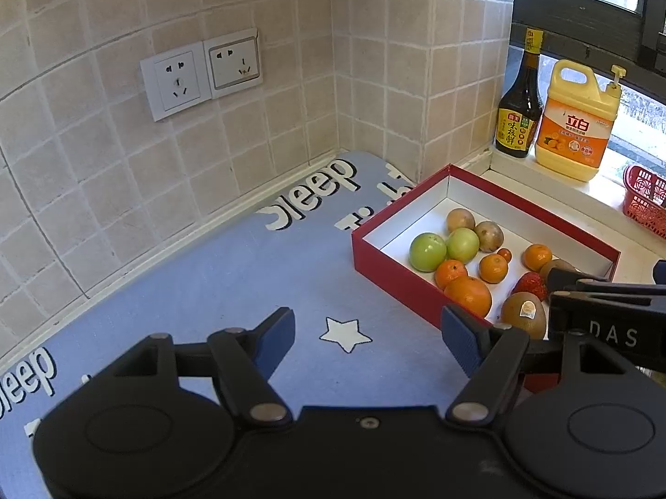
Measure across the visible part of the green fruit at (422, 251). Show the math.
Physical span ~ 4.9 cm
Opposite edges: (409, 248), (445, 257)
Span in the image = sqrt((445 - 409)**2 + (257 - 248)**2) = 37 px
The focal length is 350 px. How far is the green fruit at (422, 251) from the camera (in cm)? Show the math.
Depth = focal length * physical span / span in the image = 350 * 4.9 / 37 = 46.4 cm
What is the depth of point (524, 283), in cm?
40.2
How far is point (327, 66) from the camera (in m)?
0.558
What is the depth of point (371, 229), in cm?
46.5
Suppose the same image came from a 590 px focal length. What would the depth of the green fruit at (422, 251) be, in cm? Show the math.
Depth = focal length * physical span / span in the image = 590 * 4.9 / 37 = 78.1 cm
